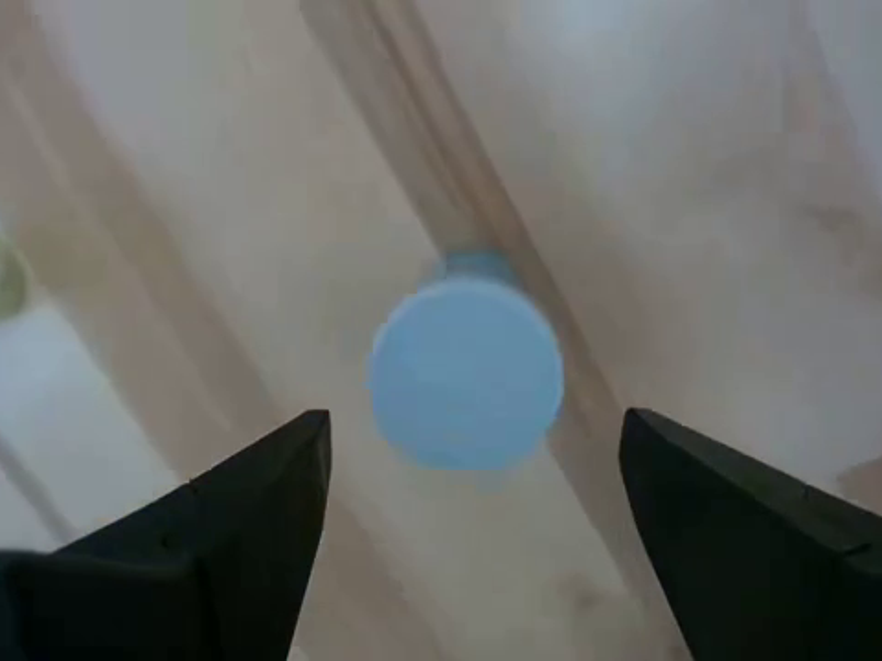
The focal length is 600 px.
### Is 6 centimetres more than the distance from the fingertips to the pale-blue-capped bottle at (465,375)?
Yes.

